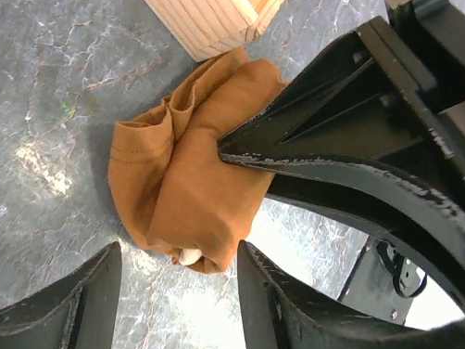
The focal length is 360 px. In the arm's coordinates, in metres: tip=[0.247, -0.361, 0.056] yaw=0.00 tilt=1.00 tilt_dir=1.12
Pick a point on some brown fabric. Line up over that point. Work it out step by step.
Brown fabric: pixel (181, 200)
Going straight down, the gripper lands at: (148, 245)
Error right in the picture: about 0.010 m
Error up in the picture: about 0.022 m
Picture right, in the arm's axes = (cos(yaw), sin(yaw)) = (cos(0.00), sin(0.00)) = (1.000, 0.000)
Picture up, in the arm's axes = (-sin(yaw), cos(yaw)) = (0.000, 1.000)
Move = error right * picture right + error up * picture up = 0.010 * (1.000, 0.000) + 0.022 * (0.000, 1.000) = (0.010, 0.022) m
Goal = tip + move = (0.247, -0.361) + (0.010, 0.022) = (0.257, -0.339) m
Distance to move = sqrt(0.010^2 + 0.022^2) = 0.024 m
Lined up to begin with (within 0.02 m)? 0.024 >= 0.02, so no
